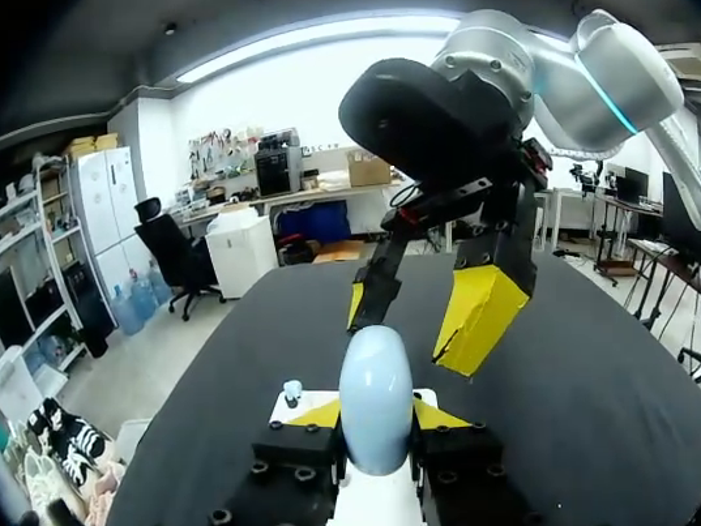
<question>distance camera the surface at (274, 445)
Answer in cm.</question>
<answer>Somewhere near 6.3 centimeters.</answer>
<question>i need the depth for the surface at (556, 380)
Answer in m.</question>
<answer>Close to 0.214 meters.</answer>
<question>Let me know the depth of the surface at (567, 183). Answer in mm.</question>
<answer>Looks like 2252 millimeters.</answer>
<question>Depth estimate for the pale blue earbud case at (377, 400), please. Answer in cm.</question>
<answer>Roughly 7.2 centimeters.</answer>
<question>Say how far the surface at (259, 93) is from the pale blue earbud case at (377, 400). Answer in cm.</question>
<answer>roughly 349.4 centimeters</answer>
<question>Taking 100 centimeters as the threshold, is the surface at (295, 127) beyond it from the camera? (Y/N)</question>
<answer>Y.</answer>
